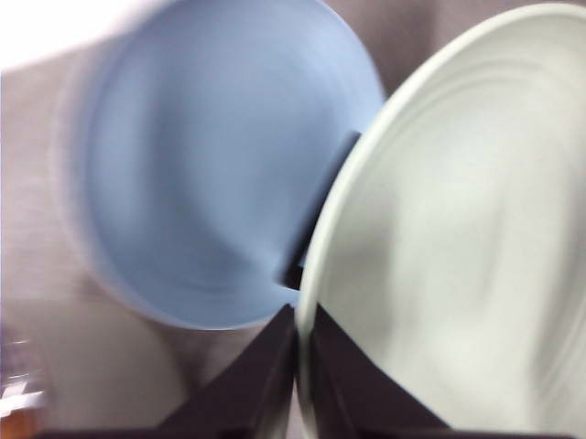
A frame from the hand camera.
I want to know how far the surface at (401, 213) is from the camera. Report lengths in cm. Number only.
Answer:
14.8
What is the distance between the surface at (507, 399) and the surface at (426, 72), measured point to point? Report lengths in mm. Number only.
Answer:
151
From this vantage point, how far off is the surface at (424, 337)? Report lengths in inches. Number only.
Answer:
6.5
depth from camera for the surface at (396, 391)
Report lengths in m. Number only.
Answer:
0.071
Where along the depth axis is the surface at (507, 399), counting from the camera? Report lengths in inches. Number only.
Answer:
7.2
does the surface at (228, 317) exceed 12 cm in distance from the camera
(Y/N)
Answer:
Y
